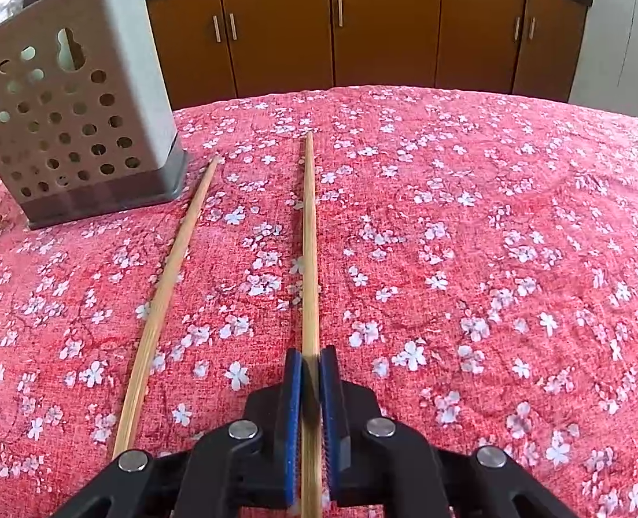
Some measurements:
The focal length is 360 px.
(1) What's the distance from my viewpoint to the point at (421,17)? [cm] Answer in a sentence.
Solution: The distance between the lens and the point at (421,17) is 107 centimeters.
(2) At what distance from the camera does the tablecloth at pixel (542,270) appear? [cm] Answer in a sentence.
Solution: The range from the camera to the tablecloth at pixel (542,270) is 15 centimeters.
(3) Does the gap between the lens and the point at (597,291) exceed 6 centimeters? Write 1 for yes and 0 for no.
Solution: 1
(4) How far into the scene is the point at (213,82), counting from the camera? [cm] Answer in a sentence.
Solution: The point at (213,82) sits 121 centimeters from the camera.
